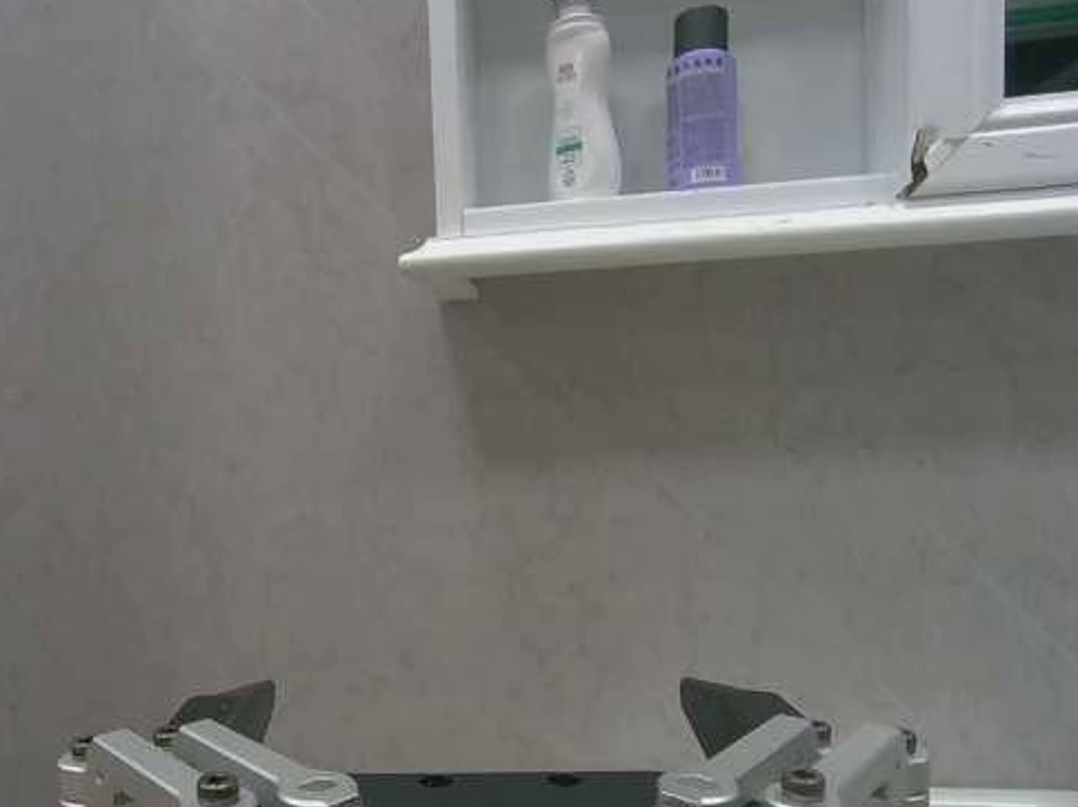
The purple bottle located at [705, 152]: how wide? I'd say 4.2 centimetres.
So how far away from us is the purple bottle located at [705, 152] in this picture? I'd say 55.2 centimetres.
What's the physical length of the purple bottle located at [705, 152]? I'd guess 11.5 centimetres.
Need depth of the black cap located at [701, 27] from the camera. Its depth is about 55.3 centimetres.
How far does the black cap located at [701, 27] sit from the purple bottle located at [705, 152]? roughly 8.1 centimetres
